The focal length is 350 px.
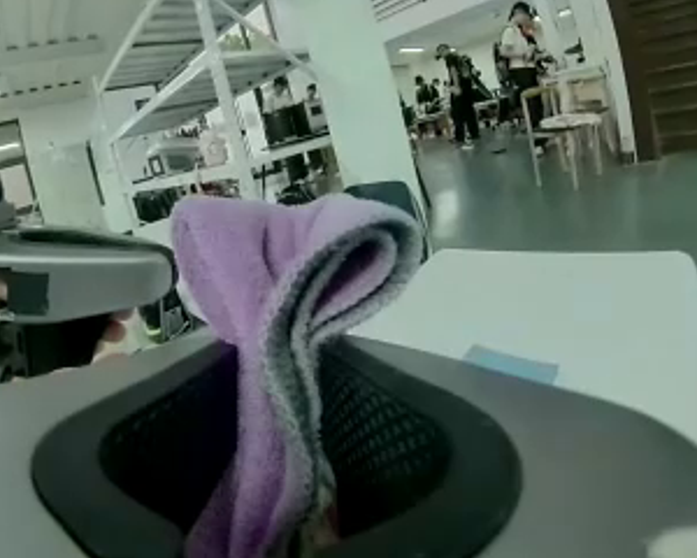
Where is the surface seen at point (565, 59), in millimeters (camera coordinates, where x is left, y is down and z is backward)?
(-3013, -2606, -3748)

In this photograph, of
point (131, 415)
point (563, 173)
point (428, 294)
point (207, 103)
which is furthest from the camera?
point (563, 173)

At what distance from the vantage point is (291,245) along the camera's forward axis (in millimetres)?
105

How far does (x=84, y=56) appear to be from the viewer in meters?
2.591

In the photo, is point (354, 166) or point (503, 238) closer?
point (354, 166)

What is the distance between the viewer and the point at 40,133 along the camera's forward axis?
10.963 ft

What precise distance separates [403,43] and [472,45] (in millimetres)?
1212

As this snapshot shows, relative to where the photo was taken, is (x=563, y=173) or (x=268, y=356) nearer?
(x=268, y=356)

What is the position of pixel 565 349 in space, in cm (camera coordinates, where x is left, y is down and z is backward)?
(-33.7, 12.4, -54.3)

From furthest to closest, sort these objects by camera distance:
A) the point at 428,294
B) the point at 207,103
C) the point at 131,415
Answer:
the point at 207,103 > the point at 428,294 > the point at 131,415

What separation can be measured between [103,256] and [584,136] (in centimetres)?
317.5

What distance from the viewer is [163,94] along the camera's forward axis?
1.233m

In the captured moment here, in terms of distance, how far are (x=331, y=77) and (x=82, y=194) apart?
15.159ft

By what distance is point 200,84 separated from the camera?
4.213 ft

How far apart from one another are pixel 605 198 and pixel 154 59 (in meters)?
2.830

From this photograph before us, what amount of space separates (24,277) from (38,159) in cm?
537.9

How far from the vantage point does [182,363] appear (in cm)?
9.0

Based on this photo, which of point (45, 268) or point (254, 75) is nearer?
point (45, 268)

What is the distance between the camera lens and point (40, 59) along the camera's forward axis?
89.15 inches

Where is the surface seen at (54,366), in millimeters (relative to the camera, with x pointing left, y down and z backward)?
(167, 64, -171)

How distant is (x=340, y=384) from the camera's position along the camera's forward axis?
0.104m

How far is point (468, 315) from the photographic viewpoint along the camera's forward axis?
0.701m

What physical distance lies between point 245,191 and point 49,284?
1.082m
